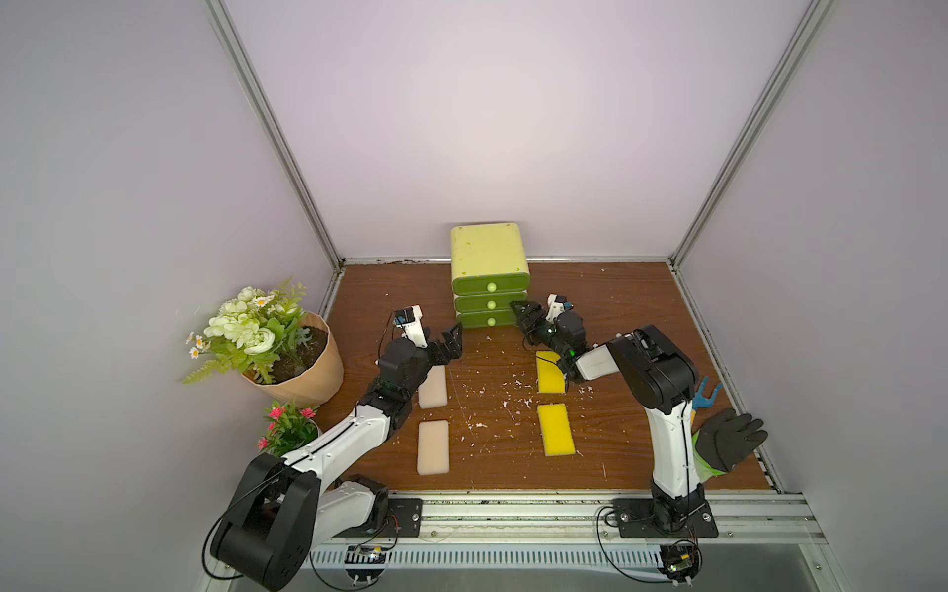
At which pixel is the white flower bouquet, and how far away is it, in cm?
(249, 332), 66.9 cm
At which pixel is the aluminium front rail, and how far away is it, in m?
(451, 520), 0.763 m
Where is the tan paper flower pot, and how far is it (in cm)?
(321, 382), 79.2 cm
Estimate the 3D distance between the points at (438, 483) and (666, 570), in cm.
48.8
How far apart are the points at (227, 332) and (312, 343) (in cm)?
22.9
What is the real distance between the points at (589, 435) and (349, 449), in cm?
57.1
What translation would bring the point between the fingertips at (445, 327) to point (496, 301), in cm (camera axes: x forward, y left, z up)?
12.2, -12.5, 5.8
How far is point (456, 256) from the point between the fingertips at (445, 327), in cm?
20.2
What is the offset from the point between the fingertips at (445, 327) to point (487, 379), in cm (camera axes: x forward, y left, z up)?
11.2, -10.0, -15.0
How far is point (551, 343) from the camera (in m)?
0.89
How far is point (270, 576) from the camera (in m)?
0.40
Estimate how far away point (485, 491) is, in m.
0.79
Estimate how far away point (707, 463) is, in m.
0.80
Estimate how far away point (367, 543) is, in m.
0.73
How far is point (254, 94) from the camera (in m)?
0.82
